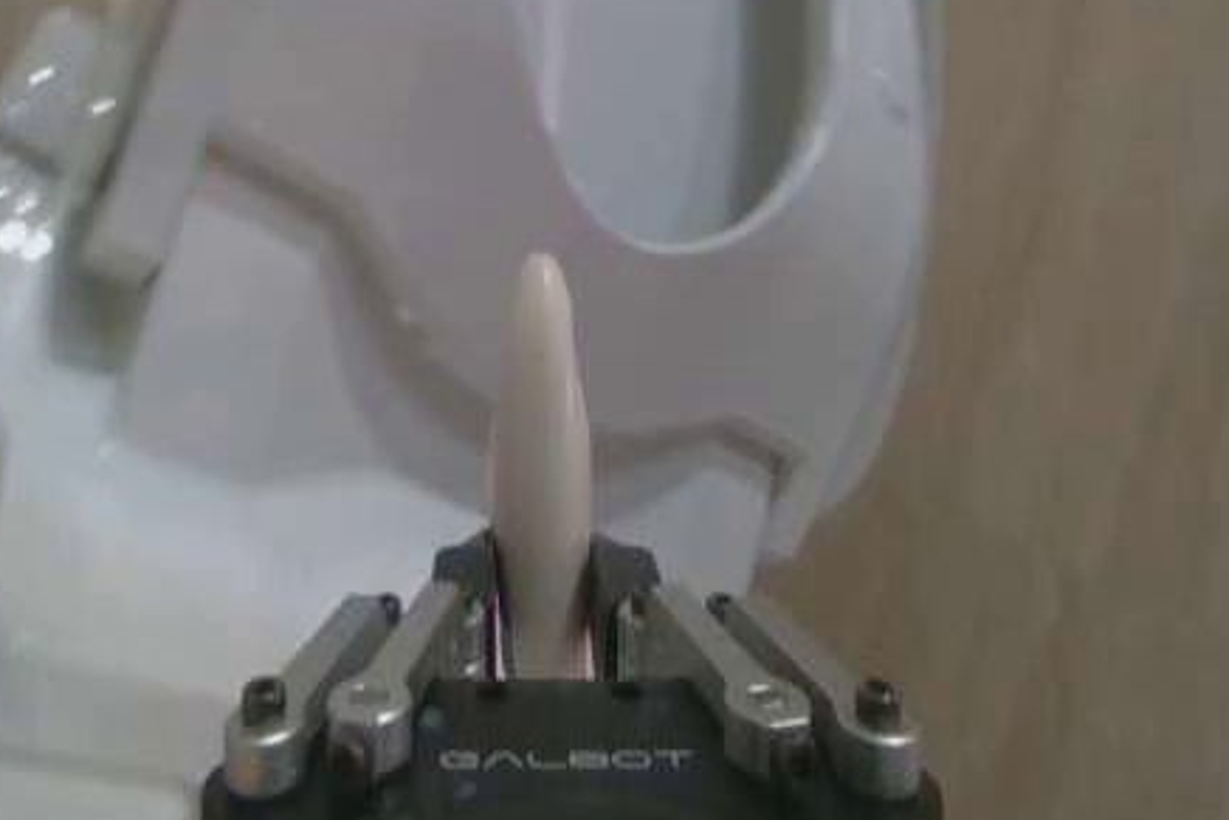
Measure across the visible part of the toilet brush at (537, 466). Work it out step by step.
True size ≈ 2.0 cm
Endpoints: (491, 466), (593, 466)
Size in pixels = 593 - 491 = 102 px
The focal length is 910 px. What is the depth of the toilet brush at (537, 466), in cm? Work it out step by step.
Distance = focal length * true size / size in pixels = 910 * 2.0 / 102 = 17.8 cm
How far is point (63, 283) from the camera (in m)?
0.304
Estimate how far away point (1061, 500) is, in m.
0.664
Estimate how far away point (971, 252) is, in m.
0.775
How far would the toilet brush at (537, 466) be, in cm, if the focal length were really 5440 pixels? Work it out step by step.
Distance = focal length * true size / size in pixels = 5440 * 2.0 / 102 = 106.7 cm
